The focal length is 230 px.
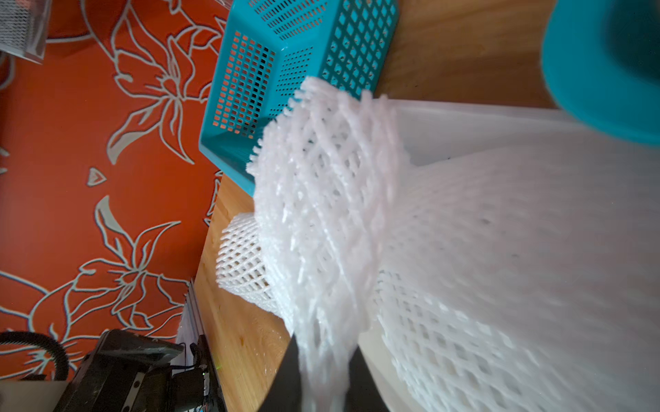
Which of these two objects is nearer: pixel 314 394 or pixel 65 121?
pixel 314 394

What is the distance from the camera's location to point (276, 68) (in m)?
0.47

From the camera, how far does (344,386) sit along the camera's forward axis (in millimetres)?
67

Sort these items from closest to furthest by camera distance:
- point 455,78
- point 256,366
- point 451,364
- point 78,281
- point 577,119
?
point 577,119
point 451,364
point 455,78
point 256,366
point 78,281

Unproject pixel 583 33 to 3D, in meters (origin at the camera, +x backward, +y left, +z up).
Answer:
(-0.066, -0.075, 0.045)

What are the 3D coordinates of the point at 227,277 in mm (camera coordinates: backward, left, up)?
(-193, 80, -60)

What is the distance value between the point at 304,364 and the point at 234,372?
44.8 cm

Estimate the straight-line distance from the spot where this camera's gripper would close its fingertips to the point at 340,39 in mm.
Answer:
203

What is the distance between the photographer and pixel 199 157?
0.65 m

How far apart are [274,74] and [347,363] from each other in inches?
19.90

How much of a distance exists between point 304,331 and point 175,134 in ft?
2.24

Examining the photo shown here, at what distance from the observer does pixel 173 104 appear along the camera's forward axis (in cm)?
58.6

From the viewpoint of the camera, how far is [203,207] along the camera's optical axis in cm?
69.4

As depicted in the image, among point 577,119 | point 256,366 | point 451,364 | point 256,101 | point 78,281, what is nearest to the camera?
point 577,119

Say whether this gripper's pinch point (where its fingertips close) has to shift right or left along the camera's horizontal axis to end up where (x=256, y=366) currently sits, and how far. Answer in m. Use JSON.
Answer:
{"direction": "left", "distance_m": 0.103}

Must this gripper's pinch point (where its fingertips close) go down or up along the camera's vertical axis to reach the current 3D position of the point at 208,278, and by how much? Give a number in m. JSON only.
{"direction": "down", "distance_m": 0.137}

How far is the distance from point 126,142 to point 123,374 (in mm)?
509

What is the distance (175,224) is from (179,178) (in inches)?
4.89

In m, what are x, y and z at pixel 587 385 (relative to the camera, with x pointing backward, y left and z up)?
(-0.078, -0.089, -0.058)

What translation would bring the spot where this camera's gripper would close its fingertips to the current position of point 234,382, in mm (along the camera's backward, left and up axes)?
(-311, 155, -248)

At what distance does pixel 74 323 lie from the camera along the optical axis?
58.9cm

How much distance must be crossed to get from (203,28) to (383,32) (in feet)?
1.81

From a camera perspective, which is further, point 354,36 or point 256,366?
point 256,366

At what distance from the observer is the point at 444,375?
110 mm

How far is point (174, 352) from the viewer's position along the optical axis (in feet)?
0.95

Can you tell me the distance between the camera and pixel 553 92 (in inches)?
2.75

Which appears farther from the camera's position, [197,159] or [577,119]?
[197,159]
